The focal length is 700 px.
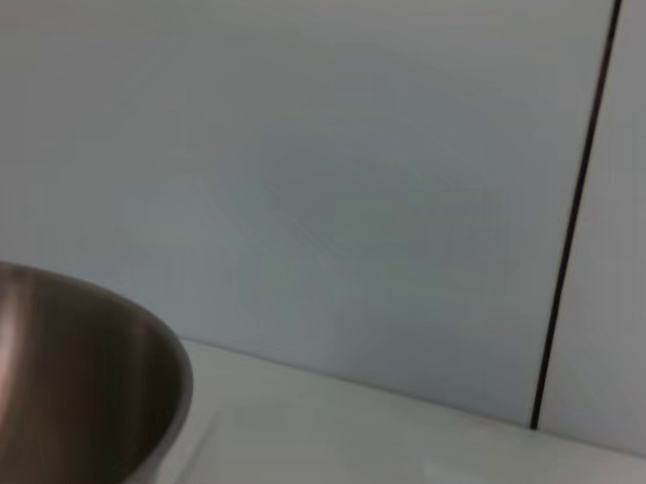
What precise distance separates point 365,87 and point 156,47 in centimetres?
13.3

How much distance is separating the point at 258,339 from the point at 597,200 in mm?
220

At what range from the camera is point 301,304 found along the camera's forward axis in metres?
0.43

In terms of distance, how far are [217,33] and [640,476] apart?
33.1 centimetres

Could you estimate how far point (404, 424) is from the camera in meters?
0.39

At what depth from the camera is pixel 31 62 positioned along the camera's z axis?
1.509 feet

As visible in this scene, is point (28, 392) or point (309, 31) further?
point (309, 31)

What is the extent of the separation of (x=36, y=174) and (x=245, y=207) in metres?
0.16

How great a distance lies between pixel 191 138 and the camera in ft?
1.41

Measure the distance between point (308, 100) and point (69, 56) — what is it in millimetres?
164

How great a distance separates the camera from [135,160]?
1.471 ft

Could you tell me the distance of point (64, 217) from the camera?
48.0 cm

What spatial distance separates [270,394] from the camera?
0.40m

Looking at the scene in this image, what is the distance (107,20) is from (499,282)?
27.9 cm

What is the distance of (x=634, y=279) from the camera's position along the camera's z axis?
13.94 inches

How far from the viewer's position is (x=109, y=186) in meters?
0.46

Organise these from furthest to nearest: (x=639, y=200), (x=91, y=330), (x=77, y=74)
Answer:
(x=77, y=74), (x=639, y=200), (x=91, y=330)

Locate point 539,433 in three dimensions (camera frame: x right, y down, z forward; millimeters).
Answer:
(121, 107, 393)

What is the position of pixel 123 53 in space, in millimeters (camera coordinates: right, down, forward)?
(-120, -114, 433)

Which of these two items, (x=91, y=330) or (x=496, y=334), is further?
(x=496, y=334)

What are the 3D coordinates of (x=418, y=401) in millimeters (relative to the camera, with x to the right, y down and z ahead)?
(57, 95, 417)

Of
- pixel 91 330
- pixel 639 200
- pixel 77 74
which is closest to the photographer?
pixel 91 330
